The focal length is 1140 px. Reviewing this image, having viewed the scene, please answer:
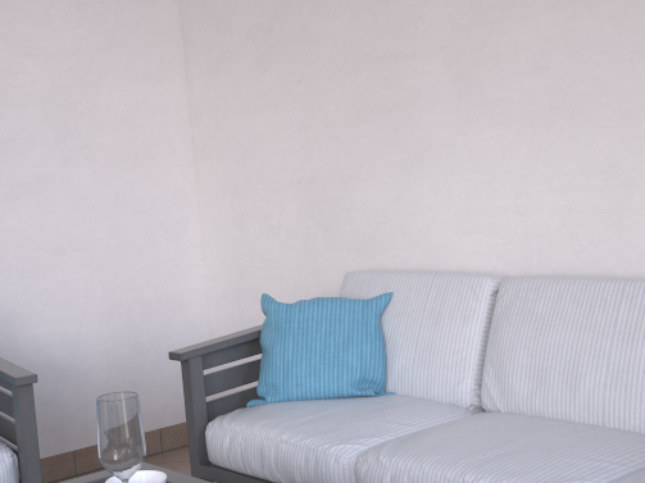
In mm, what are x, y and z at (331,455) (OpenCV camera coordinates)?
(22, 567, 3048)

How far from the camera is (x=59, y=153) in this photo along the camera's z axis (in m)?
4.35

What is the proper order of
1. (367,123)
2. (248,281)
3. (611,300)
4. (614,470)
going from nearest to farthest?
(614,470) → (611,300) → (367,123) → (248,281)

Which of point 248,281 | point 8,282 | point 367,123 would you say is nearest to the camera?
point 367,123

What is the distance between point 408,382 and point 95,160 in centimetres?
168

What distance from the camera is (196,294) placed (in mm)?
4775

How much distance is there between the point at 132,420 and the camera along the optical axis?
2.07 meters

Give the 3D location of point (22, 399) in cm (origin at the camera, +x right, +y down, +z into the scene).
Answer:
(-88, 46, 330)

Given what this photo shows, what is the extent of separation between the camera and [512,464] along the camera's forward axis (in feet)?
8.84

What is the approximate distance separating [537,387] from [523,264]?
0.50 meters

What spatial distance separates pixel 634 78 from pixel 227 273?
80.6 inches

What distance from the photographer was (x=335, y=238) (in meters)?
4.14

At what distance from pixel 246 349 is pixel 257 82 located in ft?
3.92

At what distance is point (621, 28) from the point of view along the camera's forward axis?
3.16 m

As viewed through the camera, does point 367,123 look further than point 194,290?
No

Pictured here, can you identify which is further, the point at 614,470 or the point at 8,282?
the point at 8,282

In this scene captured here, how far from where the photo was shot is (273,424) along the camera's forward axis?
329 cm

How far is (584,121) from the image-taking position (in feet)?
10.8

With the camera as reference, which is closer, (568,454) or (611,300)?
(568,454)

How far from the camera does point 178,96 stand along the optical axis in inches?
186

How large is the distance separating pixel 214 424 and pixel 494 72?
1370 millimetres

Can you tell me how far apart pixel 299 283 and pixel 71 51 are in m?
1.27

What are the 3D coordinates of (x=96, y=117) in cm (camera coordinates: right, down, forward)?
(-90, -49, 445)
